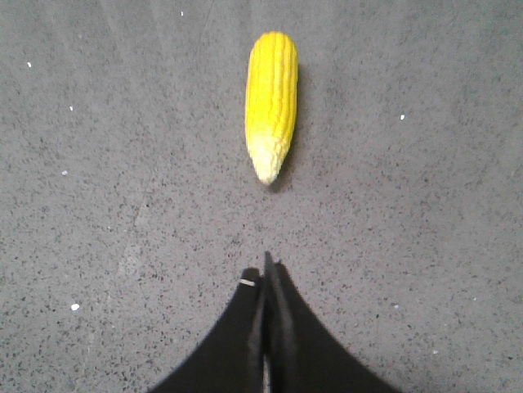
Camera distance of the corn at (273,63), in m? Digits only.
0.378
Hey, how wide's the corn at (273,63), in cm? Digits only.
4.5
